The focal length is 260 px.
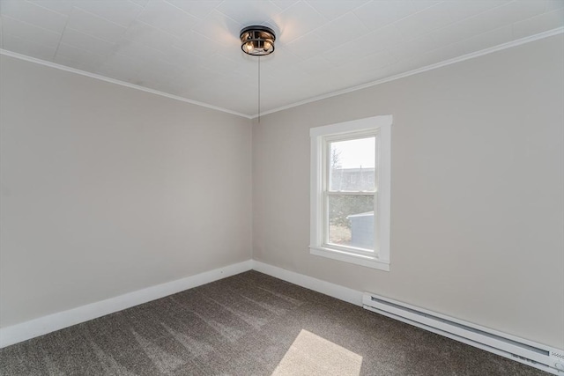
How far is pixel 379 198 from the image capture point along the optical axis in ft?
9.52

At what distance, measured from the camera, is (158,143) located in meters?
3.23

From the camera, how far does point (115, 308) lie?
2.88 meters

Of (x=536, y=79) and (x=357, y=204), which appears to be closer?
(x=536, y=79)

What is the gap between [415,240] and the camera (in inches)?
104

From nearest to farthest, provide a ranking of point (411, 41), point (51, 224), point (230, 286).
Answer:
point (411, 41) → point (51, 224) → point (230, 286)

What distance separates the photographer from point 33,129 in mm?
2393

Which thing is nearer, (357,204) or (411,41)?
(411,41)

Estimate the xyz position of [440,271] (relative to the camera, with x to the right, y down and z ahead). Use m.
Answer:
(1.52, 0.80, 2.50)

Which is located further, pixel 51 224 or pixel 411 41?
pixel 51 224

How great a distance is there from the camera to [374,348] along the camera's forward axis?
2250 mm

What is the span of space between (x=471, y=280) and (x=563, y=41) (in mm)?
1997

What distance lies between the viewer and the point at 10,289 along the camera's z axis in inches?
90.2

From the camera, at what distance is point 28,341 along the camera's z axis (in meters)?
2.33

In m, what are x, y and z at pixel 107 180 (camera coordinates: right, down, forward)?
(-1.89, -0.08, 2.83)

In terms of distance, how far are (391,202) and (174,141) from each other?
2.75 m

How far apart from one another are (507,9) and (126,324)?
4086mm

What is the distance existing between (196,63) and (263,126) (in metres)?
1.76

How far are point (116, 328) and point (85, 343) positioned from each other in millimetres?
281

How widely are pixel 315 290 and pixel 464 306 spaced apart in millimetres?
1654

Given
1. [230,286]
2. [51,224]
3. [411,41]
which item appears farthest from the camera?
[230,286]

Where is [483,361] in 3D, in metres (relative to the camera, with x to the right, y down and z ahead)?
(1.60, 1.38, 2.07)

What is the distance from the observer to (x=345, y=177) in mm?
3328
